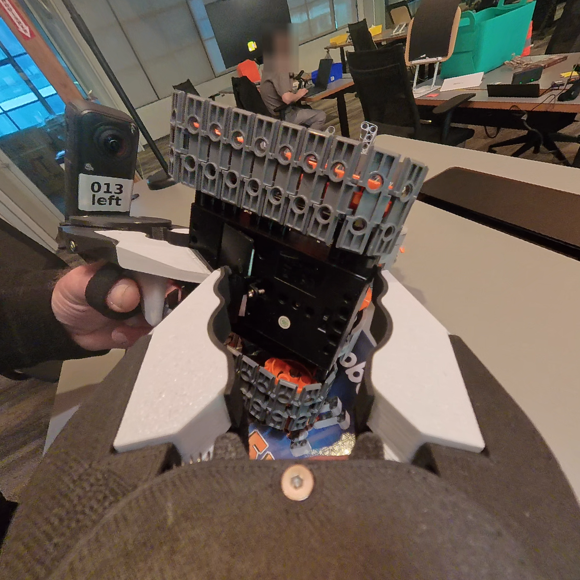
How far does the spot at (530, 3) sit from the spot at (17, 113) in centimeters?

575

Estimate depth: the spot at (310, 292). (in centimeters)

13

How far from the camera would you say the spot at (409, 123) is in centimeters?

147

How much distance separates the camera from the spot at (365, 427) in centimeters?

16

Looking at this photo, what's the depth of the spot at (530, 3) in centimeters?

155

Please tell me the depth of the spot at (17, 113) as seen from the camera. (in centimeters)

398

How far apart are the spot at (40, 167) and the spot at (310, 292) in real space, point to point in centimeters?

566

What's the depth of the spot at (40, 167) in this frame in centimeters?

413

